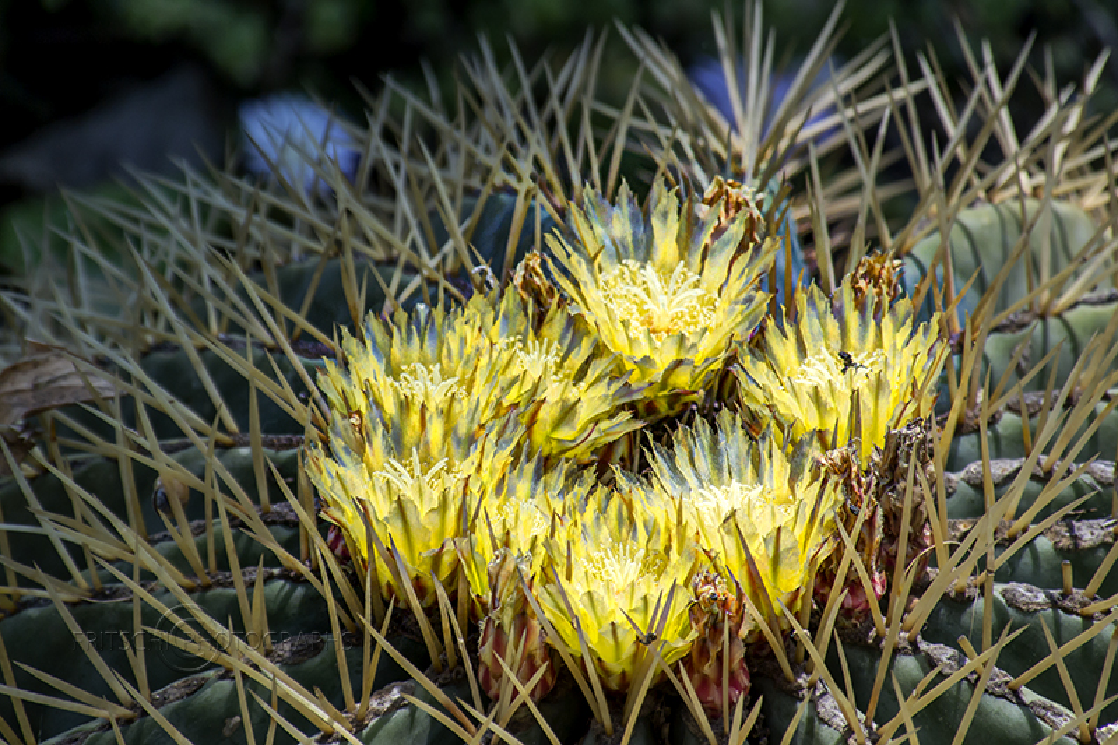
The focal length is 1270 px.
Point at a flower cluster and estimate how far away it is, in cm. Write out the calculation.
Location: (565, 450)
Edges: (324, 517), (934, 372)
Size in pixels = sqrt((934 - 324)^2 + (517 - 372)^2) = 627 px
Actual size: about 15.0 cm
Depth = focal length * actual size / size in pixels = 1270 * 15.0 / 627 = 30.4 cm
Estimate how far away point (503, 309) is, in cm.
33.2
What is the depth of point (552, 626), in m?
0.277
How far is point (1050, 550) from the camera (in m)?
0.304
